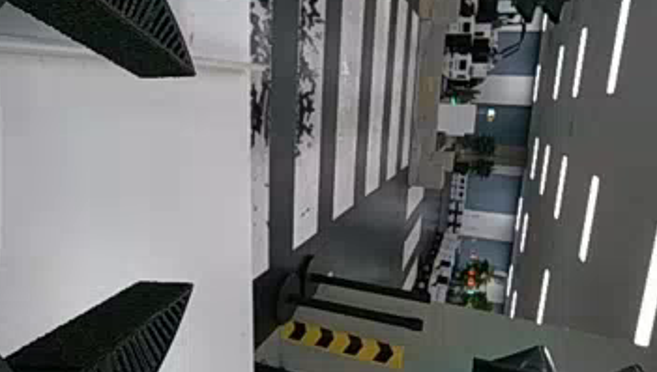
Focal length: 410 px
Input: i need the depth for pixel [603, 103]
a) 8.8 m
b) 5.7 m
c) 3.7 m
Output: b)
Input: i need the depth for pixel [536, 285]
a) 17.2 m
b) 8.9 m
Output: b)
Input: i need the depth for pixel [66, 174]
a) 0.1 m
b) 0.4 m
c) 0.2 m
d) 0.3 m
Output: b)
